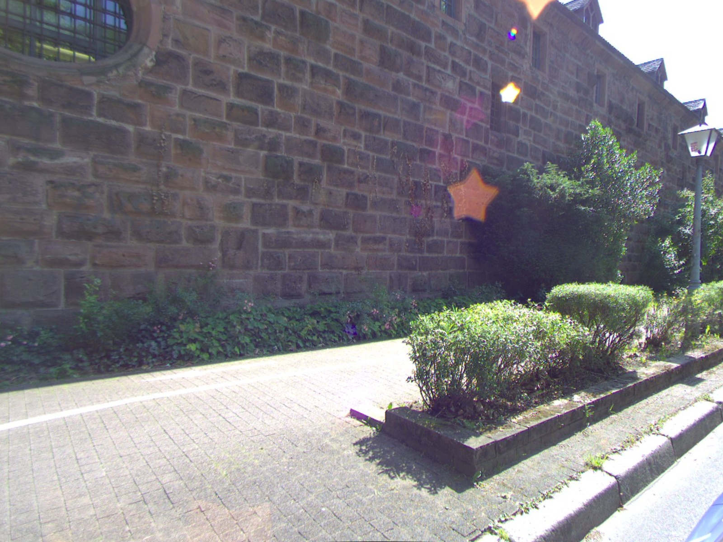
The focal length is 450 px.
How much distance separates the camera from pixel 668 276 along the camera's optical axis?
16.9 metres

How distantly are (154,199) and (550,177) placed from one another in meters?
9.03

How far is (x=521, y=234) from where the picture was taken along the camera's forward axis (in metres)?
10.8

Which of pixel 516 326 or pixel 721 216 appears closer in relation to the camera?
pixel 516 326

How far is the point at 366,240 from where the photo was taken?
29.9 feet

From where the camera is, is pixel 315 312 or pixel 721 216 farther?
pixel 721 216

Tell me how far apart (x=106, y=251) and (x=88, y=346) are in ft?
4.72

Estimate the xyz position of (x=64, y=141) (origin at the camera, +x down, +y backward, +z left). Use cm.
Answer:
(-159, -590, 379)

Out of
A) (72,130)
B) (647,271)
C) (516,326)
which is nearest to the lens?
(72,130)

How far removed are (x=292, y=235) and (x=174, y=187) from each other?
209 cm

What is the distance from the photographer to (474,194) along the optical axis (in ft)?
36.6

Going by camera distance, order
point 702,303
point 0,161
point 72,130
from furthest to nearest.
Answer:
point 702,303 > point 72,130 > point 0,161

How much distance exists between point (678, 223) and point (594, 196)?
10025mm

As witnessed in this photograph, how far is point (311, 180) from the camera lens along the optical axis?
27.1 ft

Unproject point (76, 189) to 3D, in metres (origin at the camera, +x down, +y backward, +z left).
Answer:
(-1.03, -6.02, 3.72)

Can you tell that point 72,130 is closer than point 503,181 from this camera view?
Yes

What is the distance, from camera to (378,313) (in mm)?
7588

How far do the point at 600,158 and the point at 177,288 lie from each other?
1110 cm

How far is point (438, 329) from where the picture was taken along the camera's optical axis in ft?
26.6

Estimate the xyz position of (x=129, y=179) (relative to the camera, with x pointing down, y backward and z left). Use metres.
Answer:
(-1.23, -6.40, 3.23)

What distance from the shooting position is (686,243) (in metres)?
17.5

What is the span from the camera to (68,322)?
589cm

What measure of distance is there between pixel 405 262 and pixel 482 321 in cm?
205
